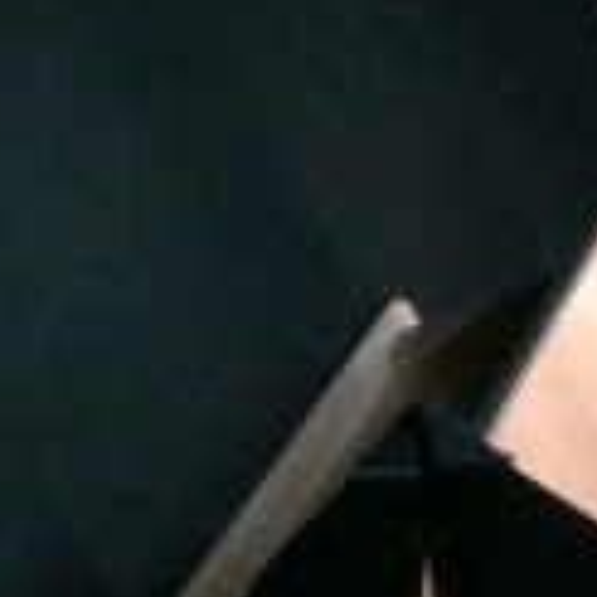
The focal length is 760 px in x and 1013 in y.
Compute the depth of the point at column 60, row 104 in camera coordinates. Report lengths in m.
0.212 metres
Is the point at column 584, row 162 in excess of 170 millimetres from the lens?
yes
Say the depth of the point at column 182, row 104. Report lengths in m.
0.229 metres
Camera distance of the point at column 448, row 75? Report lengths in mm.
282 millimetres
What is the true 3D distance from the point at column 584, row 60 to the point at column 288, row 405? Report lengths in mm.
186 millimetres
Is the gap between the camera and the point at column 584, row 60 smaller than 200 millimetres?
no
